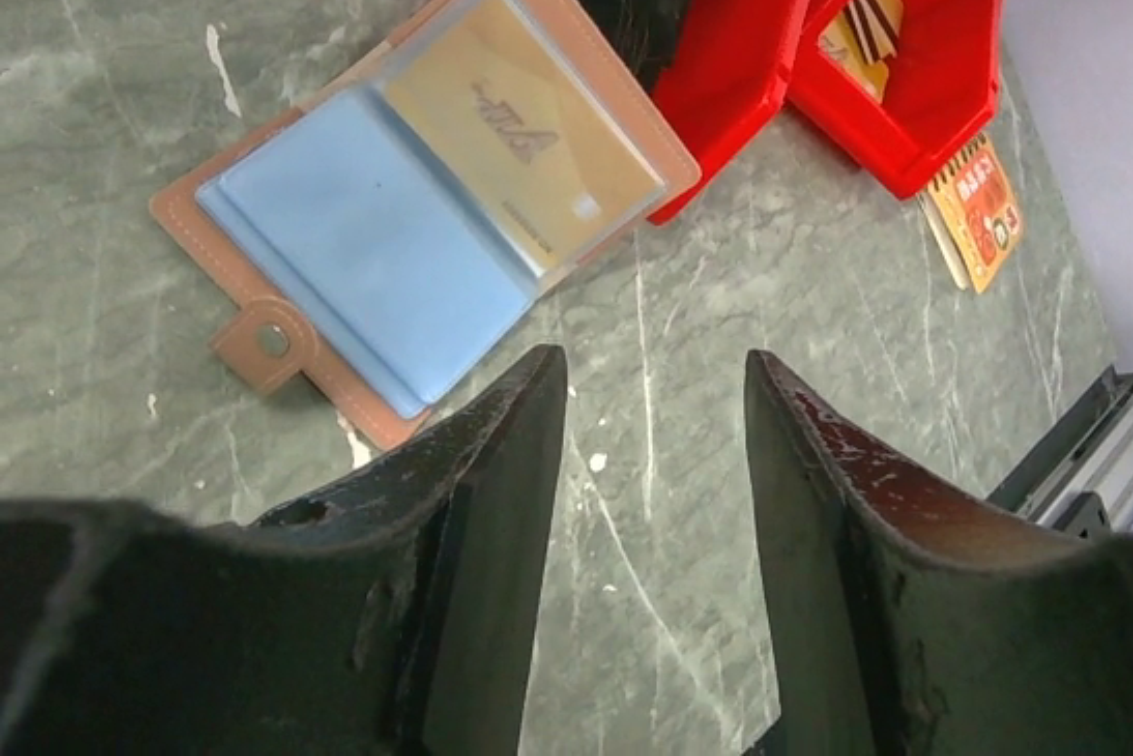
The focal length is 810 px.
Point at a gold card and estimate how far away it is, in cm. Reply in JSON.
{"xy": [489, 98], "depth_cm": 27.4}
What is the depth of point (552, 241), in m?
0.29
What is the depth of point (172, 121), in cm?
24.3
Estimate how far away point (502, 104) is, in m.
0.28
